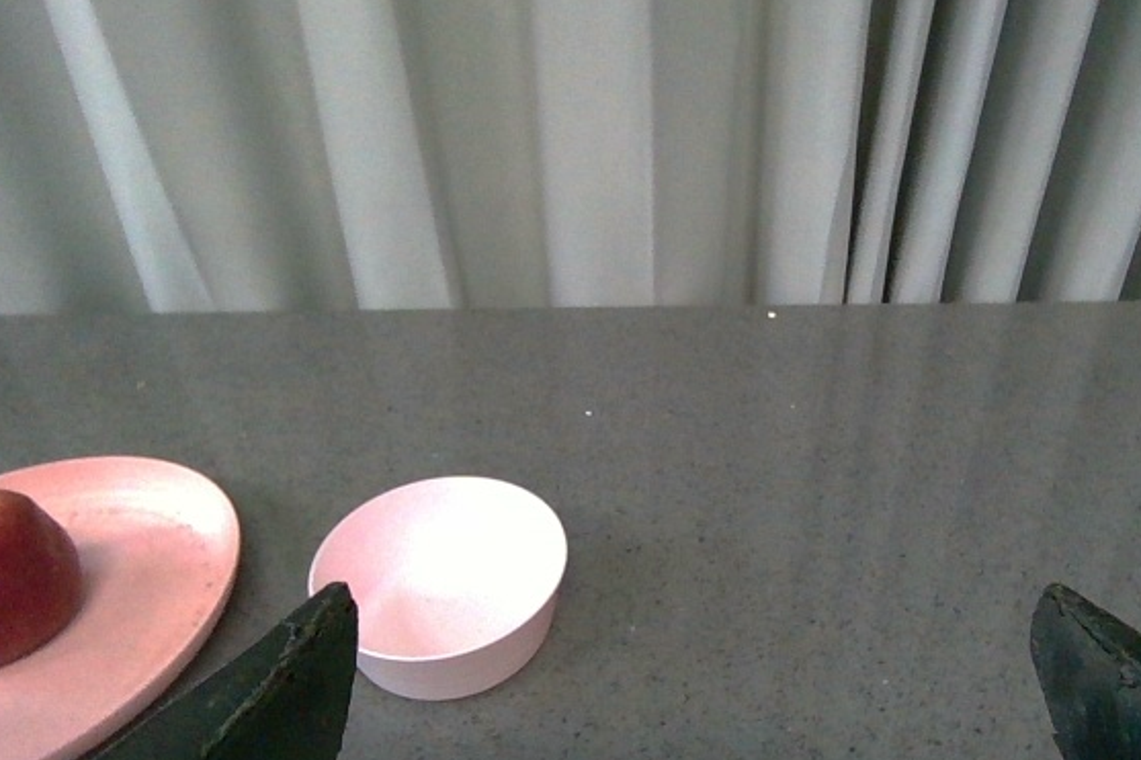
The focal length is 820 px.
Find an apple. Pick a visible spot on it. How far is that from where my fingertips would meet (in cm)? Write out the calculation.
Where the fingertips would meet: at (691, 607), depth ≈ 10.0 cm
Apple: at (27, 588), depth ≈ 38.6 cm
Forward = object depth - fingertip depth = 38.6 - 10.0 = 28.6 cm
Right of the fingertips ≈ -29.5 cm
Down from the fingertips ≈ 5.7 cm
Distance = √(forward² + right² + down²) = √(28.6² + (-29.5)² + 5.7²) = 41.5 cm
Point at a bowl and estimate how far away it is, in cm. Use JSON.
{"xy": [451, 562], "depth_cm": 44.9}
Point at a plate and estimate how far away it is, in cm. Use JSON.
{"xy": [150, 525], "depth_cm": 47.8}
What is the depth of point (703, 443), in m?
0.550
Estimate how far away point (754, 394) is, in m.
0.608
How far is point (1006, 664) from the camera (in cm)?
38.7
